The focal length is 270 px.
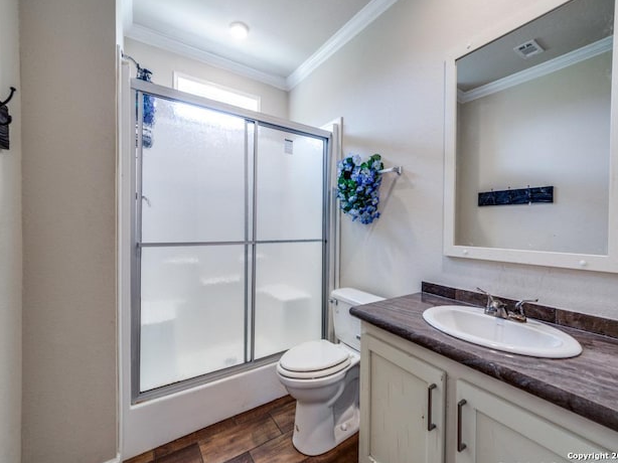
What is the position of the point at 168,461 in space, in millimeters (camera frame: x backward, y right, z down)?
(-1402, -729, 1198)

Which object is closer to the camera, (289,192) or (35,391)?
(35,391)

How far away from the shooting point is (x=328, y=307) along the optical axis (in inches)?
87.6

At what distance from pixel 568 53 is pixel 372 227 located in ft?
4.02

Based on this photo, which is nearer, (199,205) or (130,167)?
(130,167)

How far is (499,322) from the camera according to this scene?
3.59 feet

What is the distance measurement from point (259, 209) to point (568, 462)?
5.72 ft

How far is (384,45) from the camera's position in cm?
179

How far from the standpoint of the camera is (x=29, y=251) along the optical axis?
110 cm

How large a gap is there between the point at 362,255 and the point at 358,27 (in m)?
1.71

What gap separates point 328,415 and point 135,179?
168 centimetres

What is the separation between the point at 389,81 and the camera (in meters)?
1.76

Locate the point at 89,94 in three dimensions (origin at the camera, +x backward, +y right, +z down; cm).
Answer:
(-120, -98, -62)

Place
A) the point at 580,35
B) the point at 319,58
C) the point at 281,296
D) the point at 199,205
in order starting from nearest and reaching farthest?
the point at 580,35 → the point at 199,205 → the point at 281,296 → the point at 319,58

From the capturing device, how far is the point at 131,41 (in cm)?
217

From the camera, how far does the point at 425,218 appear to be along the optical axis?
5.01 ft

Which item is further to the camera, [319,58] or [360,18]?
[319,58]

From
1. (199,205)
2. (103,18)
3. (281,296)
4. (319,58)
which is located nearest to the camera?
(103,18)

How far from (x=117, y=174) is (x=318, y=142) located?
1426 mm

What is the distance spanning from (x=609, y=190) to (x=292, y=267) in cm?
170

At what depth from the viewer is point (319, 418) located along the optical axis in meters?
1.47

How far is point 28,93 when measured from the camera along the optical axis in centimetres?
109

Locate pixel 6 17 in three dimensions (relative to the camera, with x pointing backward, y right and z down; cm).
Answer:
(-96, -108, -77)
